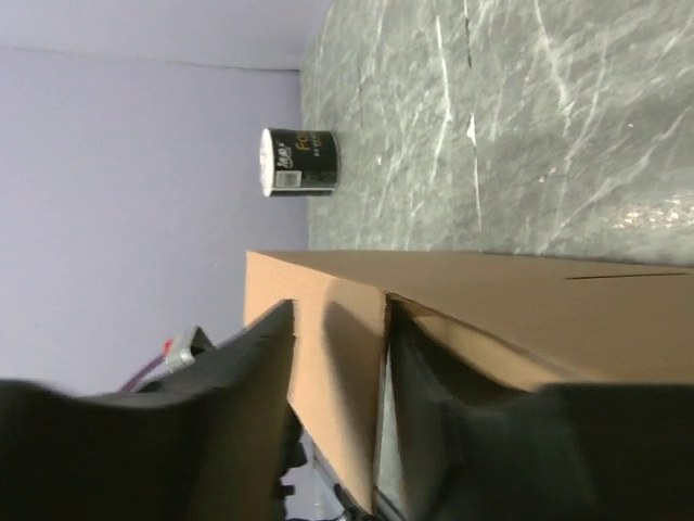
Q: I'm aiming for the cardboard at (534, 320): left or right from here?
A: Right.
